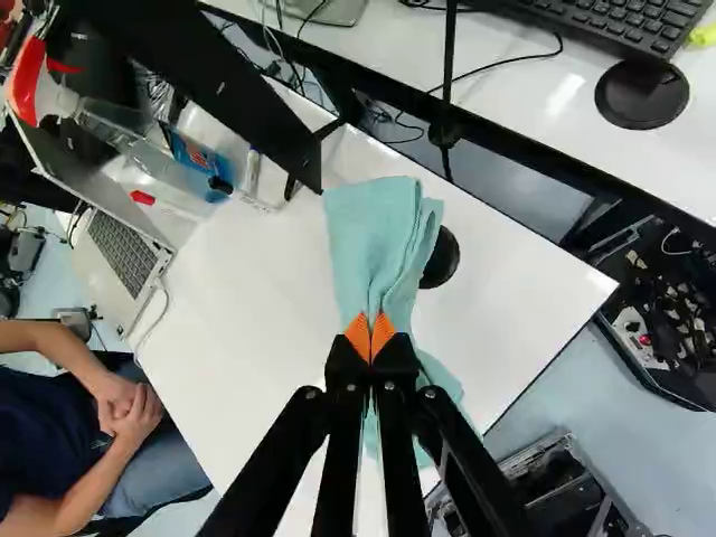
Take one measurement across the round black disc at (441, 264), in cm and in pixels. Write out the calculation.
Real size ~ 7.3 cm
Opposite edges: (433, 287), (453, 234)
Size in the image = sqrt((453 - 433)**2 + (287 - 234)**2) = 57 px
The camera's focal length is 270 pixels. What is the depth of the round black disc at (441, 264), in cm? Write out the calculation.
Depth = focal length * real size / size in the image = 270 * 7.3 / 57 = 34.6 cm
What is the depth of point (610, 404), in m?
0.877
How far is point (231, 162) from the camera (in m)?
0.501
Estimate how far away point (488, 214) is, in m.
0.334
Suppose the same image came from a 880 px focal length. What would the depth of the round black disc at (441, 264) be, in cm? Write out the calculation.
Depth = focal length * real size / size in the image = 880 * 7.3 / 57 = 112.7 cm
